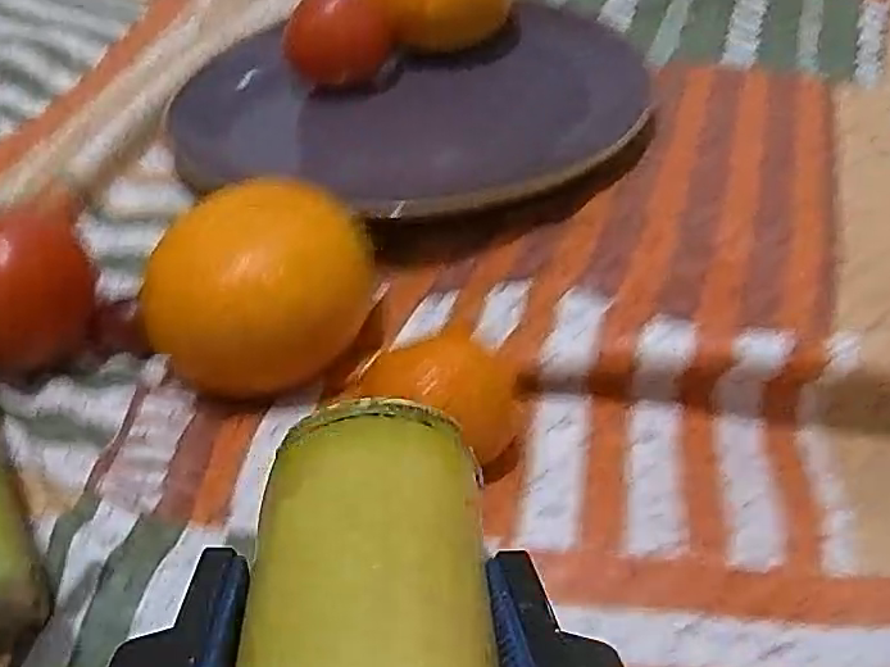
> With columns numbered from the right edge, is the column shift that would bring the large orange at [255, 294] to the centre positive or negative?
negative
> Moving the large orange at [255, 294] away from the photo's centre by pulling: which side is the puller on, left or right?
left
